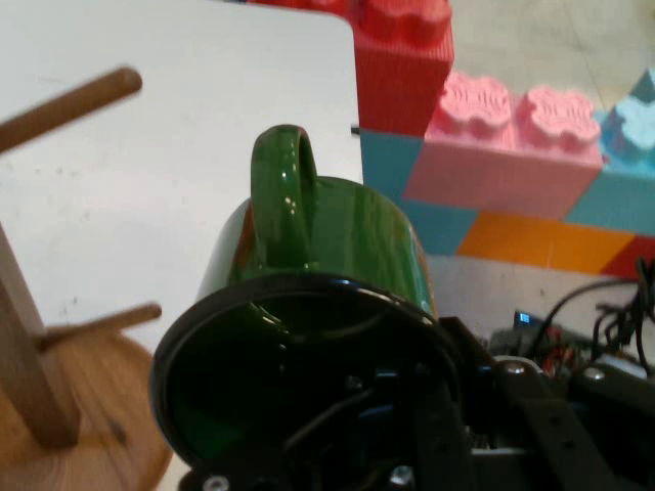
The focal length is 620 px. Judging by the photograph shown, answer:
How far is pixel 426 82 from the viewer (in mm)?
848

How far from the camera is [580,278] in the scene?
1.23 meters

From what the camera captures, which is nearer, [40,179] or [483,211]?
[40,179]

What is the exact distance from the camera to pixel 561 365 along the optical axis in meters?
0.69

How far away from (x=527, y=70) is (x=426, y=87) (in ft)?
2.99

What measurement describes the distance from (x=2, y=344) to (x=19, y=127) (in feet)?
0.41

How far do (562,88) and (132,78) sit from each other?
1632mm

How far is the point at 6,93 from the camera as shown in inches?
22.15

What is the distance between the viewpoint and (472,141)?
0.95 meters

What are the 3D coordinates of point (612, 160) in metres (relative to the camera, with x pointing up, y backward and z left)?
(0.135, -0.982, -0.447)

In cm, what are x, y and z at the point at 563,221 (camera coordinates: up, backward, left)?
(4.2, -109.6, -41.3)

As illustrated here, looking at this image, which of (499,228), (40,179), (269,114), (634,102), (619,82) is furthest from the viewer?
(619,82)

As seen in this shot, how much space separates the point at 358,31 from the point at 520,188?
1.286 feet

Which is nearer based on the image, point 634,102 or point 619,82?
point 634,102

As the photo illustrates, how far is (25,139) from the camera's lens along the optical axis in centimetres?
18.6

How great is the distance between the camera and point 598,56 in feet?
5.71

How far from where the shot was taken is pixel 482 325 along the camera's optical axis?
3.725 feet
